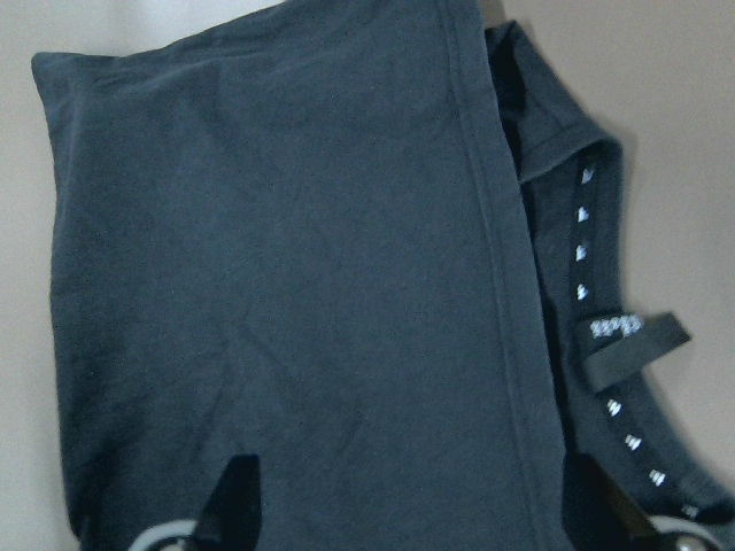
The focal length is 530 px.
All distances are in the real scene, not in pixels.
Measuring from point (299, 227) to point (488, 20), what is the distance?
0.586 feet

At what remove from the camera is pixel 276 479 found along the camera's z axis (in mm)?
305

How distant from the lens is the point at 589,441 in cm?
26.0

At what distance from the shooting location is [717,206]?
273 mm

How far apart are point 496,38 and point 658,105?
0.101m

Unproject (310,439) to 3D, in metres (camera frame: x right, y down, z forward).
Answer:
(-0.033, 0.094, 0.302)

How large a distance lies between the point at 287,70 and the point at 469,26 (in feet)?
0.383

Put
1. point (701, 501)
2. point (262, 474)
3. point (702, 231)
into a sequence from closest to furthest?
point (701, 501)
point (702, 231)
point (262, 474)

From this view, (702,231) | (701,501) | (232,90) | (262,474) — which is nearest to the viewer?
(701,501)

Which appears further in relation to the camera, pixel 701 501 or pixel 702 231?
pixel 702 231

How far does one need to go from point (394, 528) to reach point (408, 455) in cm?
3.8

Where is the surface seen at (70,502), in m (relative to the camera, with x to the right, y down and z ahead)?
(-0.192, 0.148, 0.341)

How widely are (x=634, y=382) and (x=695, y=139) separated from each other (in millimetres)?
136

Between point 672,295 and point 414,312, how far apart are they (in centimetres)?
13.2

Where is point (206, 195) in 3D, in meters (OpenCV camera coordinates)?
(-0.106, -0.051, 0.345)

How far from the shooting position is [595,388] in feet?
0.852

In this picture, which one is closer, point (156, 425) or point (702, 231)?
point (702, 231)

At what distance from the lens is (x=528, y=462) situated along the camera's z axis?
0.857ft

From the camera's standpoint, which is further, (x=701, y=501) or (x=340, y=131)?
(x=340, y=131)

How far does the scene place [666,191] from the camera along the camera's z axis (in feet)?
0.928

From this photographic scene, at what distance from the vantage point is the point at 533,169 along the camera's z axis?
0.294 m

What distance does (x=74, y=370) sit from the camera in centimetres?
35.2

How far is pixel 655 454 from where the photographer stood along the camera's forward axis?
0.810 ft
